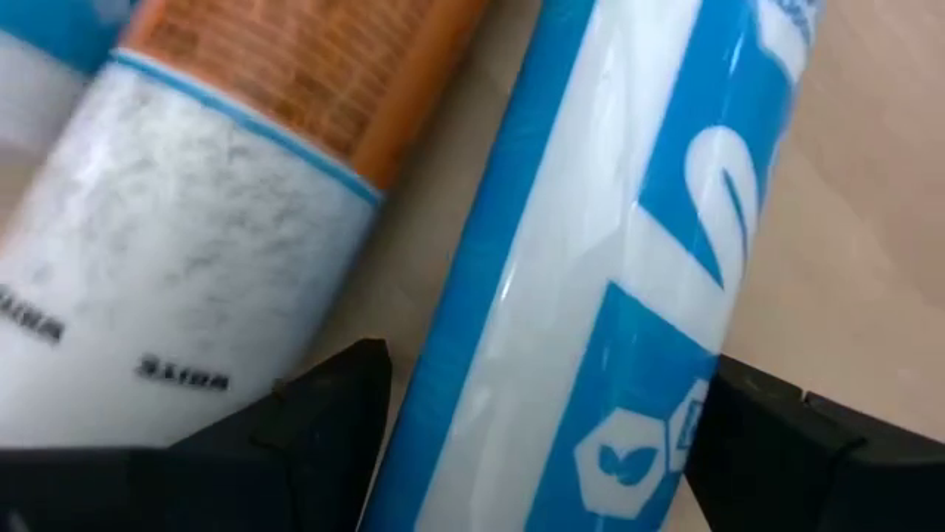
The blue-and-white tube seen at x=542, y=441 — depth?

approximately 6.0 cm

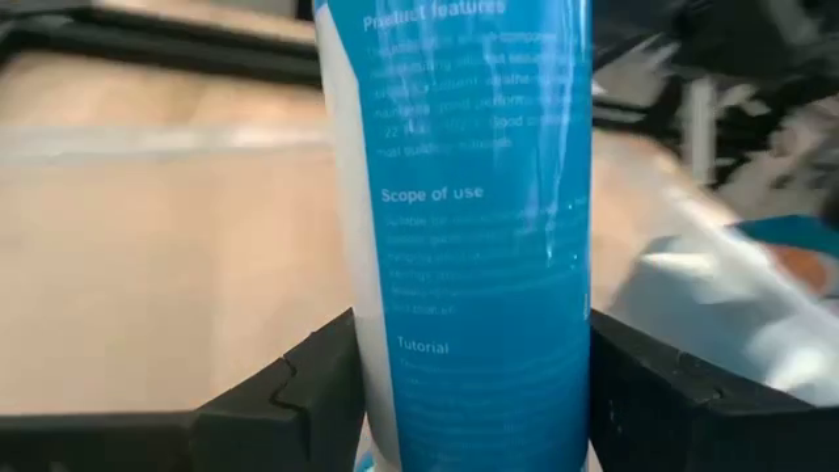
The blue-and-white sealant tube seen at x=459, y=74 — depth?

approximately 6.4 cm

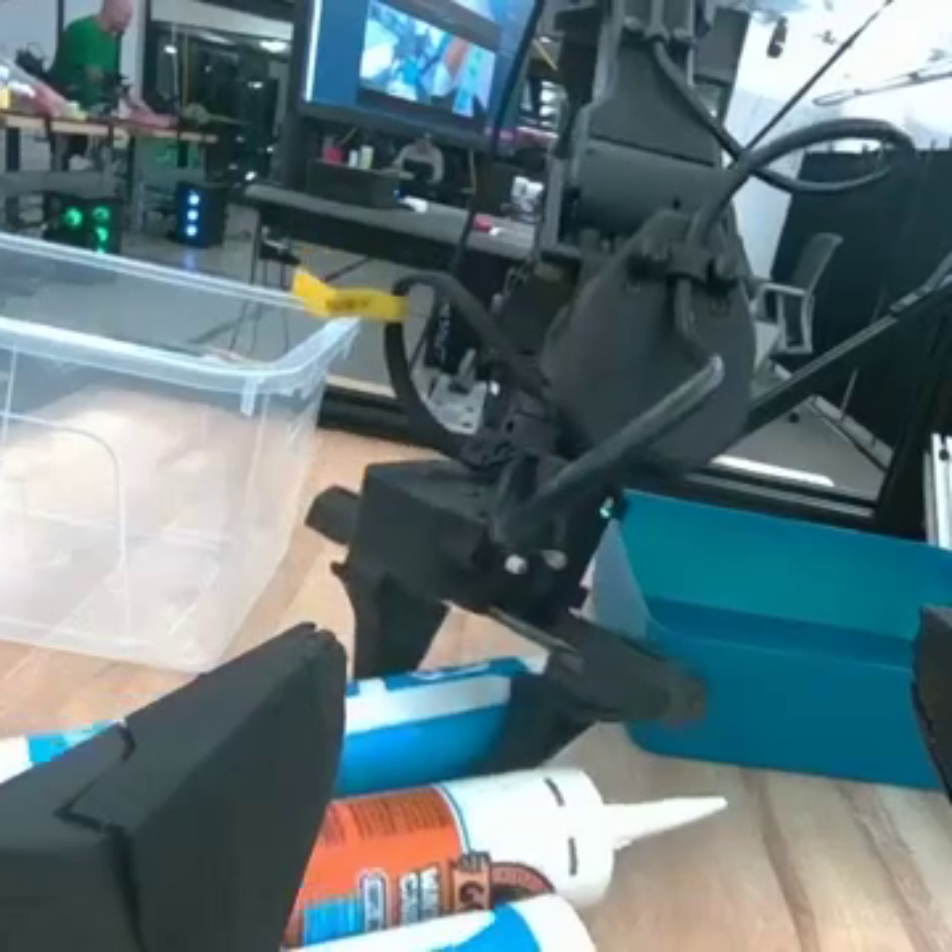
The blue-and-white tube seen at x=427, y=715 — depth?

approximately 30.3 cm

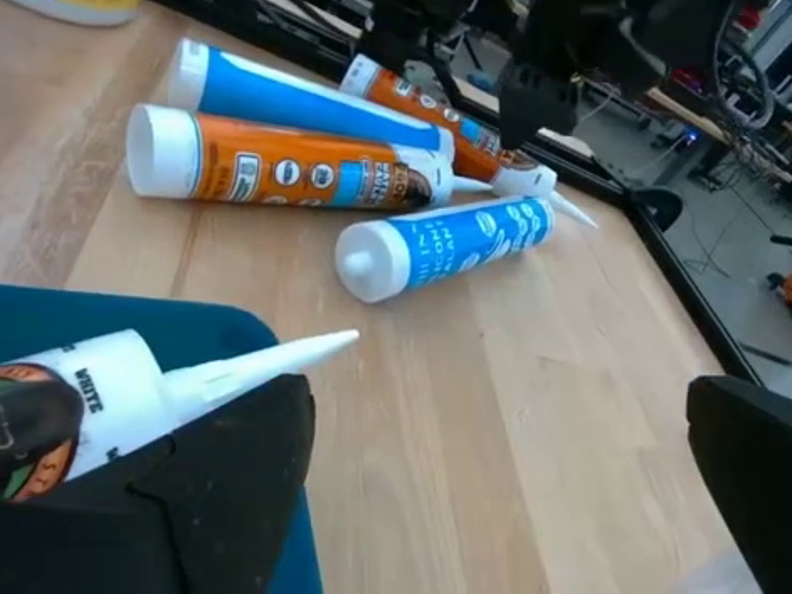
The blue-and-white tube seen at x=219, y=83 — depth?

approximately 35.5 cm

